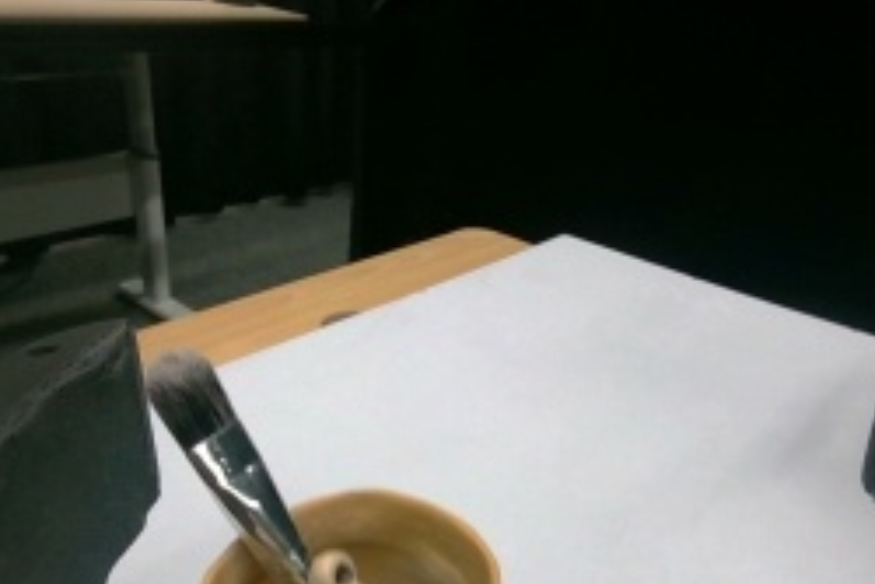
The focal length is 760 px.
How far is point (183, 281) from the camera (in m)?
1.97
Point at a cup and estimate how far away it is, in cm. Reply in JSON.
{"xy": [425, 561], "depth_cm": 21.8}
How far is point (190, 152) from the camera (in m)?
2.13
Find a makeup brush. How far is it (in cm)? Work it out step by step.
Location: (183, 386)
Endpoints: (209, 487), (261, 459)
Apparent size = √((261 − 209)² + (487 − 459)²) = 59 px
Actual size ≈ 1.4 cm
Depth = focal length × actual size ÷ apparent size = 760 × 1.4 ÷ 59 = 18.0 cm
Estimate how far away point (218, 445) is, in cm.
18.8
